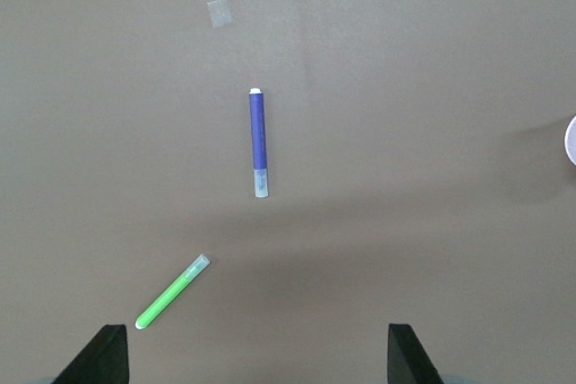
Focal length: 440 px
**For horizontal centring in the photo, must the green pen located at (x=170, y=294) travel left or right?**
Right

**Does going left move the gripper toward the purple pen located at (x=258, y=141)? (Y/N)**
Y

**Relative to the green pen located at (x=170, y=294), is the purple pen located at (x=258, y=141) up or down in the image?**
Up

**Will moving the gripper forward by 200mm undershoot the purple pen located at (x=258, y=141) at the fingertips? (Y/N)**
Y

